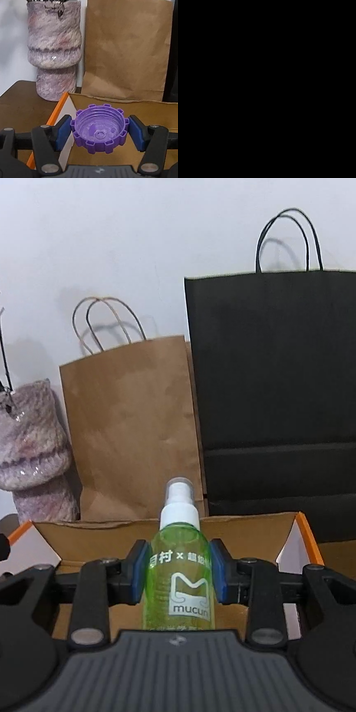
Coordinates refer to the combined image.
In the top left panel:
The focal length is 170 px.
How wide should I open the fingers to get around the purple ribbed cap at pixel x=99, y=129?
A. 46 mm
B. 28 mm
A.
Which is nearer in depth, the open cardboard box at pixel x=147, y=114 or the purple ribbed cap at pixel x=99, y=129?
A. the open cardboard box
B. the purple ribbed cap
B.
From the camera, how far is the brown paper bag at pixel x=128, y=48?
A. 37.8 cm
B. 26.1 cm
A.
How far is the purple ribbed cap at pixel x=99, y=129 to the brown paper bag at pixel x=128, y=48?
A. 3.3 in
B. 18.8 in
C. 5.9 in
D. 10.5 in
D.
